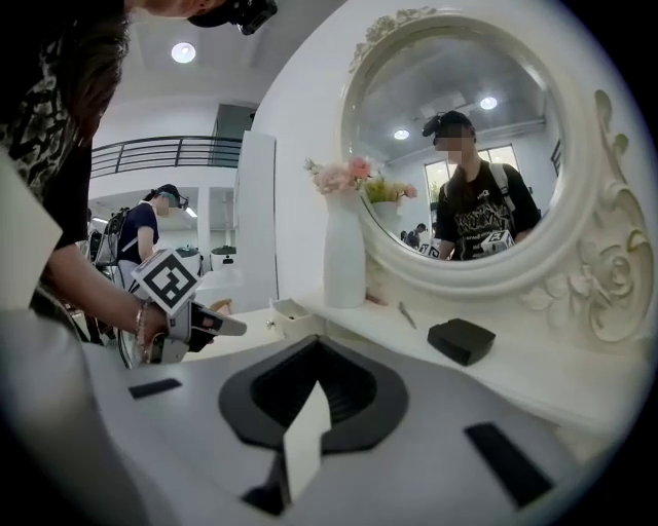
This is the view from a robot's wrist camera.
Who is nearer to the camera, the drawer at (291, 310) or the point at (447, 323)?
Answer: The point at (447, 323).
